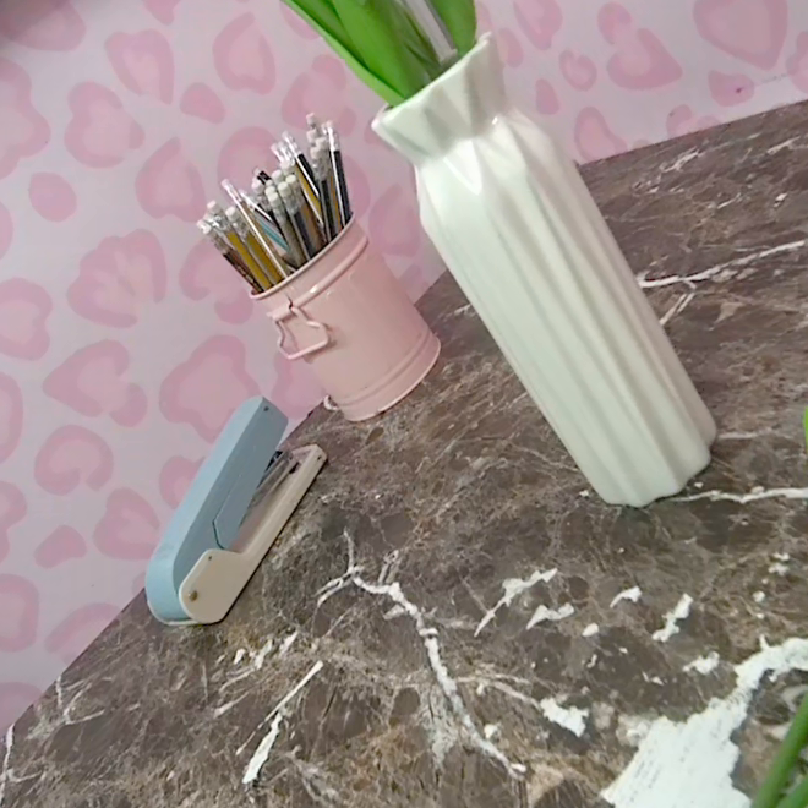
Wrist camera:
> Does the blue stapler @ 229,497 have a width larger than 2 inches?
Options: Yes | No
Yes
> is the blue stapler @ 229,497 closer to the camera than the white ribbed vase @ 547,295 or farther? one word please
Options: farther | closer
farther
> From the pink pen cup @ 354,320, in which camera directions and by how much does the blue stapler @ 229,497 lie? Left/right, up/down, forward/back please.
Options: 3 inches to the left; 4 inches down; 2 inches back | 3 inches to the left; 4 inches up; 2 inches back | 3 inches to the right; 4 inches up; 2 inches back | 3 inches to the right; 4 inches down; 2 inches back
3 inches to the left; 4 inches down; 2 inches back
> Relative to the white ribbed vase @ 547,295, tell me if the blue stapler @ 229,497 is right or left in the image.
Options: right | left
left
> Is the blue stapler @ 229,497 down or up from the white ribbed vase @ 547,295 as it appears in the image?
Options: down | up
down
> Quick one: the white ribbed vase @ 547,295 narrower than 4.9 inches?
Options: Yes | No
Yes
